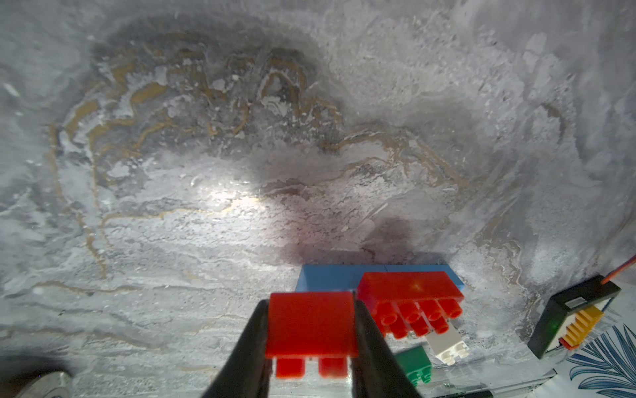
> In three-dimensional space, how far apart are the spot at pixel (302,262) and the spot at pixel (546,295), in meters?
0.310 m
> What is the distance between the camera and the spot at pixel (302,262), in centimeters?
14.8 cm
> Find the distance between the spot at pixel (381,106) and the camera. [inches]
4.2 in
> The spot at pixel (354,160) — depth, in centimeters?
11.8 cm
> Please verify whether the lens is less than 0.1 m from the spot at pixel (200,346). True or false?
false
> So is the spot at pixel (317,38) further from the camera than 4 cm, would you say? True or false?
true
